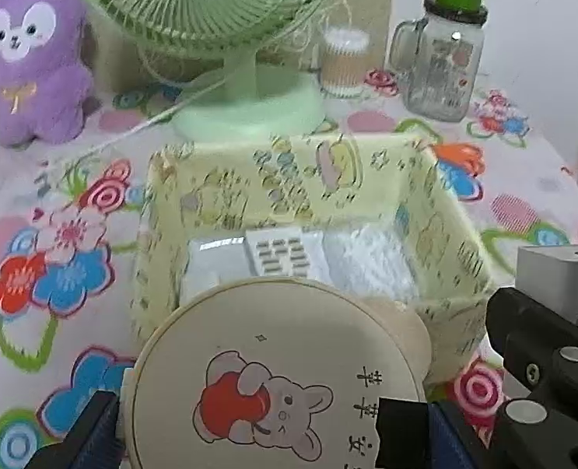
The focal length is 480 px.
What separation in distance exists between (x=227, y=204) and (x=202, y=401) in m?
0.259

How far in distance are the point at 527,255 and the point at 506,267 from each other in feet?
0.933

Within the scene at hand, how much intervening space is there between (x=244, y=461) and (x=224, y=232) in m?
0.282

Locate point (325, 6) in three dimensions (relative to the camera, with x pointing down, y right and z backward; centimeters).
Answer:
(-29.3, 4.8, -56.4)

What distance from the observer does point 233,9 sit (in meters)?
0.346

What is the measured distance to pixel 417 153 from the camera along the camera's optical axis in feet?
1.113

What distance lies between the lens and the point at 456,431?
93 mm

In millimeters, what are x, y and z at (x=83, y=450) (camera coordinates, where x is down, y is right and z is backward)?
(44, -42, -84)

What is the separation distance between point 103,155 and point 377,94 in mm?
335

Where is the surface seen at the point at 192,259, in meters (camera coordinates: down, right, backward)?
(0.019, -0.075, -0.367)

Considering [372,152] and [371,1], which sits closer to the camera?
[372,152]

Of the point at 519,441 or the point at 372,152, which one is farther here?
the point at 372,152

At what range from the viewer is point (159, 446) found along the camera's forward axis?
98 mm

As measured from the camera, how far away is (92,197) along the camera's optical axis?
439 mm

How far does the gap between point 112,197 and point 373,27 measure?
403mm

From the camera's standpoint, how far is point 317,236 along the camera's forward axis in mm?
377

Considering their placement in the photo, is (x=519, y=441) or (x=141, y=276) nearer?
(x=519, y=441)

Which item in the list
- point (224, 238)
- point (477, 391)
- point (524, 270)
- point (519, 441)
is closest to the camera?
point (519, 441)

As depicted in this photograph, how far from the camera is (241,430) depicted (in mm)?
103

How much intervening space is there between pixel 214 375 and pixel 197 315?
0.016 m

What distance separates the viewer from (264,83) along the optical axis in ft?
1.765

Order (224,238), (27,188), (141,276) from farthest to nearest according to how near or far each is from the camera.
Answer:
(27,188) > (224,238) > (141,276)

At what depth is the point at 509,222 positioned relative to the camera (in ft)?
1.377
